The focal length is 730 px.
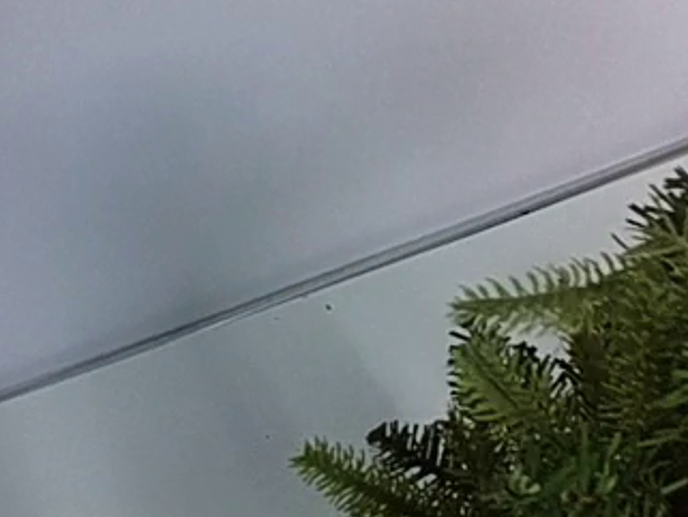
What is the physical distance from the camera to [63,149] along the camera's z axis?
475mm

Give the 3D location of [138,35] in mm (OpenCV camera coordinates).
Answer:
(-131, -146, 446)

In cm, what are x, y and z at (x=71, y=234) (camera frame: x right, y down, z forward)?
(-20.5, -1.9, 52.6)

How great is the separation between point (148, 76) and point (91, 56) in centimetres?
4.5

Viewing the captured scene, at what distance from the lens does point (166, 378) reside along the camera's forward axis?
1.978ft

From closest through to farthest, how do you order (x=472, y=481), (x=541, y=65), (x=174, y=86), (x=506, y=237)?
(x=472, y=481) < (x=174, y=86) < (x=541, y=65) < (x=506, y=237)

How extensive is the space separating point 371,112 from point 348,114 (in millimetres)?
22

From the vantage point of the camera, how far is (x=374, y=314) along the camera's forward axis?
2.167ft

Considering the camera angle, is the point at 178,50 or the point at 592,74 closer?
the point at 178,50

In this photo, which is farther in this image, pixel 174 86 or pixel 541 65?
pixel 541 65

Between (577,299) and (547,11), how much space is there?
20.17 inches

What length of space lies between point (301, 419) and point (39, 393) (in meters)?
0.228

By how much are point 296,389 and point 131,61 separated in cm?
29.8

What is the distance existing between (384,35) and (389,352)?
0.267 meters

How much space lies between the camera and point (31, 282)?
1.759 feet

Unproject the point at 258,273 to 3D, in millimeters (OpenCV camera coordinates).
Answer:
(-78, 14, 663)

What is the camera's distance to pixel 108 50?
44.3cm

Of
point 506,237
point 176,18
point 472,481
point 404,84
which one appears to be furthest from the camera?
point 506,237

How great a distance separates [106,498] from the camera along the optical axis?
523 mm

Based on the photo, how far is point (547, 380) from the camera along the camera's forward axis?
18.9 centimetres

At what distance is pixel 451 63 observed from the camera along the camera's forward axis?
0.601 meters

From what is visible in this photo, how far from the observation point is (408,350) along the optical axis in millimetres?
635

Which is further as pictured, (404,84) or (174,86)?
(404,84)
